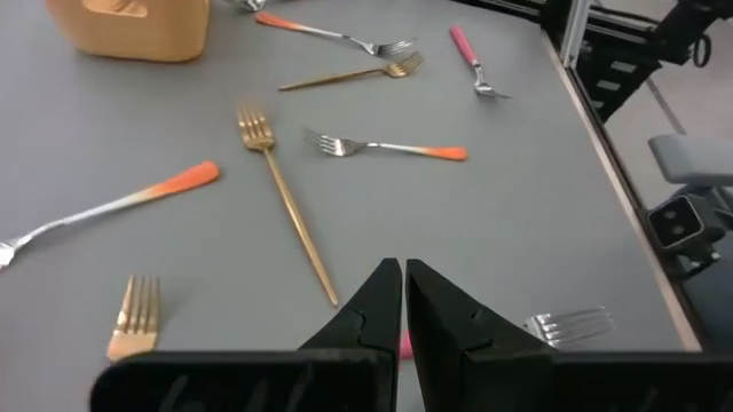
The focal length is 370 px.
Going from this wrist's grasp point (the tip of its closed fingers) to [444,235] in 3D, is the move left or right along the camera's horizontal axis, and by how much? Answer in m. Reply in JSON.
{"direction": "right", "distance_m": 0.056}

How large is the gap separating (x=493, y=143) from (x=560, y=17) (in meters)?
0.355

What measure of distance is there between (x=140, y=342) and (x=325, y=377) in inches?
9.36

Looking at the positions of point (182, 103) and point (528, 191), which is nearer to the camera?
point (182, 103)

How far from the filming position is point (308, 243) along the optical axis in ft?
0.939

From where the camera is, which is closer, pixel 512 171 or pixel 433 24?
pixel 512 171

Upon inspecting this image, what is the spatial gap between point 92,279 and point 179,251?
54 mm

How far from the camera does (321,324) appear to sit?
25.6 cm

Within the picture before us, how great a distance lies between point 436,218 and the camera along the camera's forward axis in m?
0.335

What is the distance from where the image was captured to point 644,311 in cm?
32.5

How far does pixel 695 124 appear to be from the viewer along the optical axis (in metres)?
2.438

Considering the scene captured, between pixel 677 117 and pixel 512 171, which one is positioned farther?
pixel 677 117

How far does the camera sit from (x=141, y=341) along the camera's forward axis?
0.725ft

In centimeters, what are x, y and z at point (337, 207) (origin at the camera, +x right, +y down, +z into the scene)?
(-2.8, -0.1, 31.7)

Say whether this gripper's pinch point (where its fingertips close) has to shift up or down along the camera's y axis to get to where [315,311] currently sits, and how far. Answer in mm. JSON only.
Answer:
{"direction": "down", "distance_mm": 53}

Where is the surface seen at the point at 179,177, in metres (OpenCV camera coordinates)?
(-0.152, -0.025, 0.296)

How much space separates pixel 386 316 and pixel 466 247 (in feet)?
0.875

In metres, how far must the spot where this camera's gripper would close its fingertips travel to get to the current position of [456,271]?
0.209

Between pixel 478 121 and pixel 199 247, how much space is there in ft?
1.071

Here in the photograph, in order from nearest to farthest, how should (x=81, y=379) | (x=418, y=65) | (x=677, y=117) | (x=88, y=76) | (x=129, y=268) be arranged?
1. (x=81, y=379)
2. (x=129, y=268)
3. (x=88, y=76)
4. (x=418, y=65)
5. (x=677, y=117)

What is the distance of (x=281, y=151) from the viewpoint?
340 mm

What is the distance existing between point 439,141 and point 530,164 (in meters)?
0.108

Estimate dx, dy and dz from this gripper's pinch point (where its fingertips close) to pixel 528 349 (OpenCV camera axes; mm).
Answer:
(15, 3, -52)

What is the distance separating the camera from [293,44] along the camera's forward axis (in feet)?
1.442

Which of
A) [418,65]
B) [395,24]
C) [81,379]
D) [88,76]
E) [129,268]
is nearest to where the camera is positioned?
[81,379]

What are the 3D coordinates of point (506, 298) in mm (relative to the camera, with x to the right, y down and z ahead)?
(112, 73, 302)

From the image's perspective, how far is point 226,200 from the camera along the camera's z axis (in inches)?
11.67
